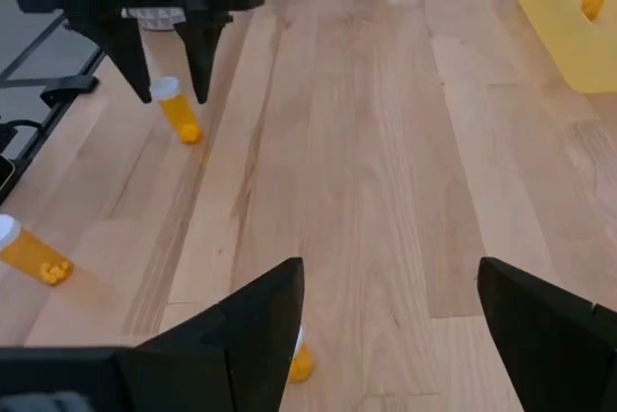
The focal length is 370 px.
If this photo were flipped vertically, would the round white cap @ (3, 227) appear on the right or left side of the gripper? left
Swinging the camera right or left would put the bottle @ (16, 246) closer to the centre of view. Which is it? left
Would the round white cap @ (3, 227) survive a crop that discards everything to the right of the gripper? yes
